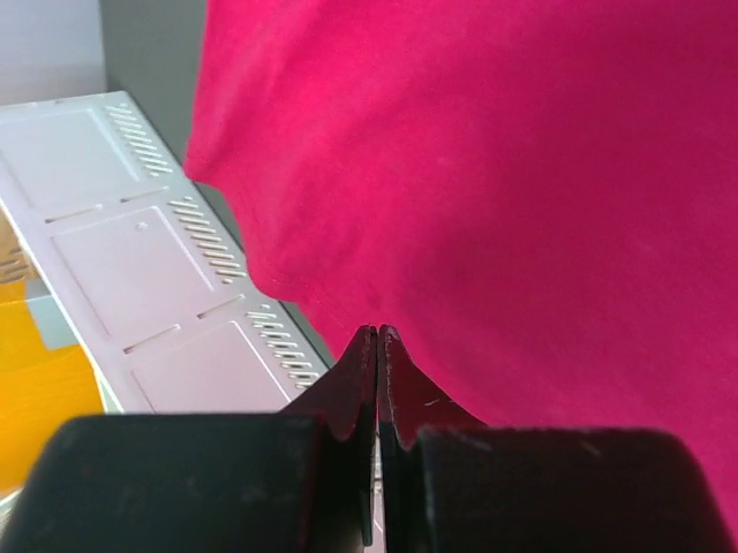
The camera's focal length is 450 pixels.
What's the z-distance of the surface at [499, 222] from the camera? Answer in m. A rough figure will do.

Its depth is about 0.12 metres.

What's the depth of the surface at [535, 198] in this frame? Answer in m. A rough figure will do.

0.11 metres or so.

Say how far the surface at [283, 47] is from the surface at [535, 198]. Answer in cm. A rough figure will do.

I'd say 11 centimetres.

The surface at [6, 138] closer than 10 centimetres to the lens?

no

